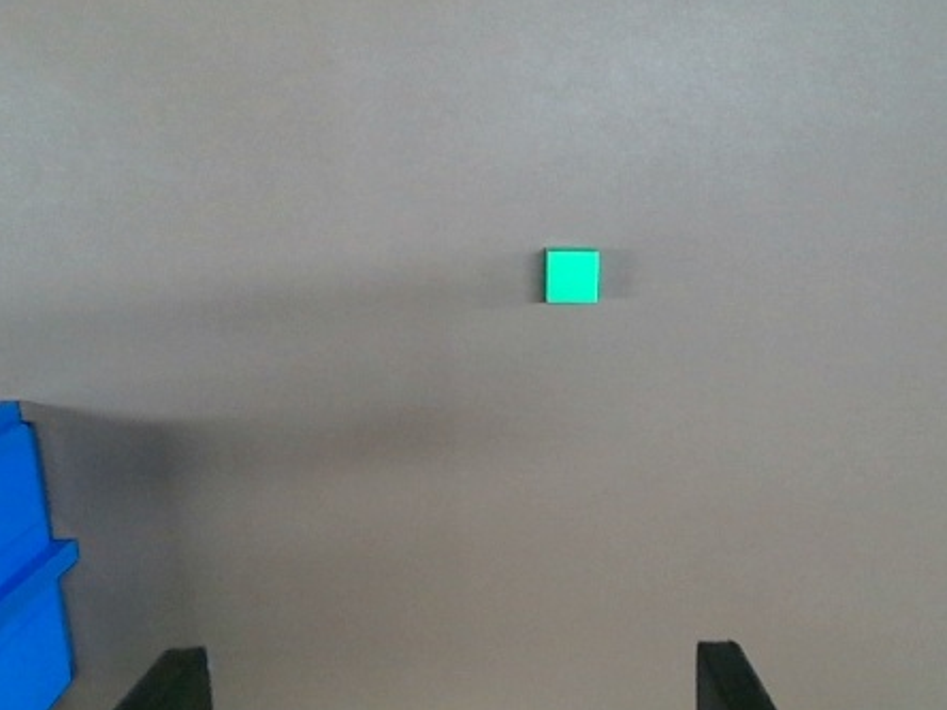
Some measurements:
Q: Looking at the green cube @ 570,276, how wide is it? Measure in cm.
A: about 3.7 cm
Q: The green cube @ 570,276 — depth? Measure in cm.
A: about 56.0 cm
